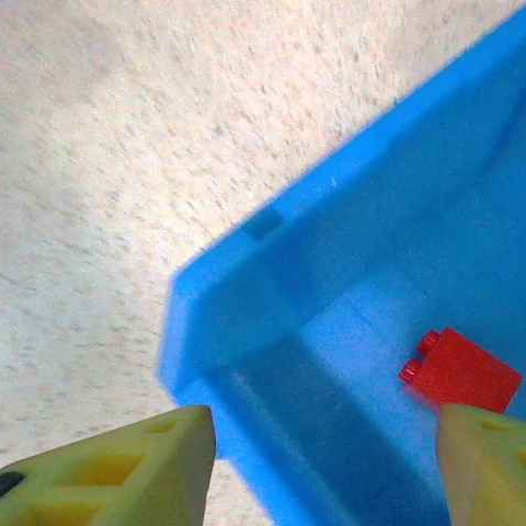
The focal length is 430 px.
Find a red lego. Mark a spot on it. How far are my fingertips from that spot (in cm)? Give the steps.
Where the fingertips would meet: at (324, 426), depth: about 9.3 cm
Red lego: at (456, 372), depth: about 18.4 cm
Ahead = object depth - fingertip depth = 18.4 - 9.3 = 9.1 cm
Right of the fingertips: about 5.8 cm
Down from the fingertips: about 1.0 cm
Straight-line distance = sqrt(ahead^2 + right^2 + down^2) = sqrt(9.1^2 + 5.8^2 + 1.0^2) = 10.8 cm
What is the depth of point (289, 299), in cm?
18.4
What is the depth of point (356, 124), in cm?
27.1
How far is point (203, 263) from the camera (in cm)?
12.7
